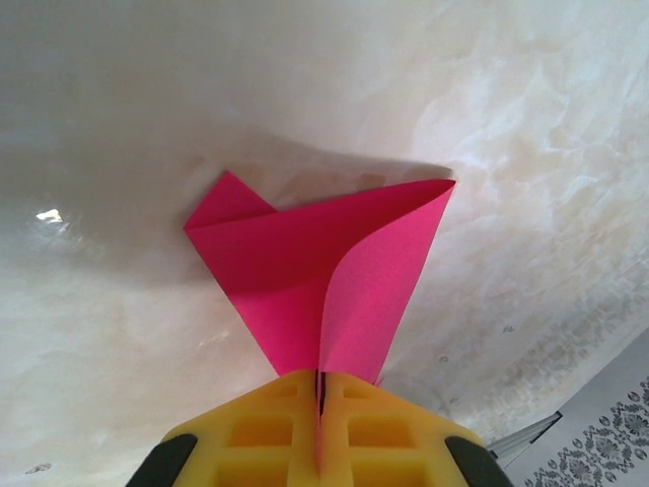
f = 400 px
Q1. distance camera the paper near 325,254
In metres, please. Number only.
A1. 0.098

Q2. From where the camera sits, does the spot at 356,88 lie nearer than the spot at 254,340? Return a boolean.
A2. true

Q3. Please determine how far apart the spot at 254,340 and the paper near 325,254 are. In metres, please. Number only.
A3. 0.043

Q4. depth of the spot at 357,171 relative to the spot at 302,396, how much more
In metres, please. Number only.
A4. 0.023

